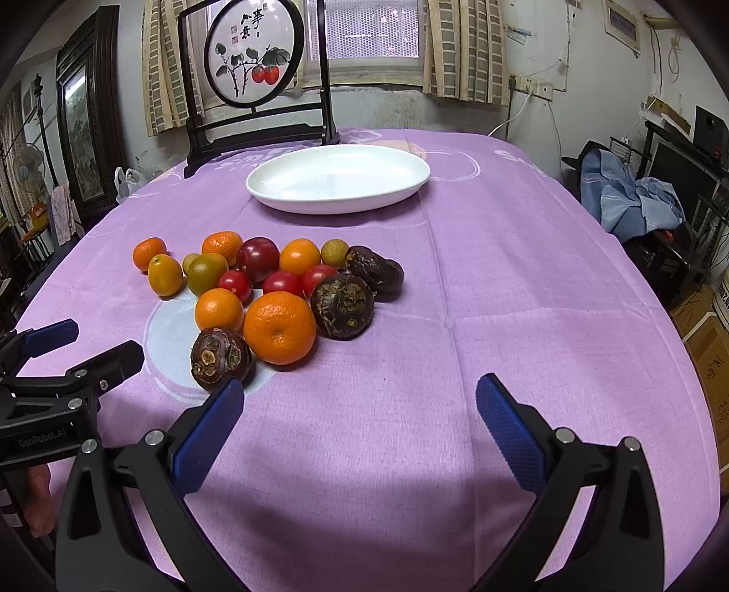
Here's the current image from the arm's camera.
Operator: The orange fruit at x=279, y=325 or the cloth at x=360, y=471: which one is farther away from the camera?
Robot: orange fruit
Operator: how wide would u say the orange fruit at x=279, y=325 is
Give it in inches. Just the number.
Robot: 2
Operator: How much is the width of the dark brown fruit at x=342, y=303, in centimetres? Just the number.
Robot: 4
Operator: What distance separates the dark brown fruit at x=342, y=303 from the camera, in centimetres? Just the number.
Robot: 18
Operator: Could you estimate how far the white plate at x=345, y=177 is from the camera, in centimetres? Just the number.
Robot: 39
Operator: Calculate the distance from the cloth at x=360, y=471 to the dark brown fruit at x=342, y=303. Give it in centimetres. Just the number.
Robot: 10
